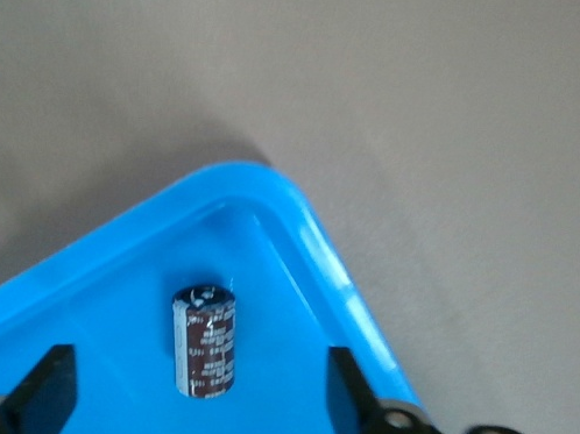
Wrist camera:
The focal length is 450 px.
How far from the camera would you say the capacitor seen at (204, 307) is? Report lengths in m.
Looks like 0.202m.
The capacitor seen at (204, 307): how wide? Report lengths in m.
0.027m wide.
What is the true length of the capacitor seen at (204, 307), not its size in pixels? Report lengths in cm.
5.1cm.
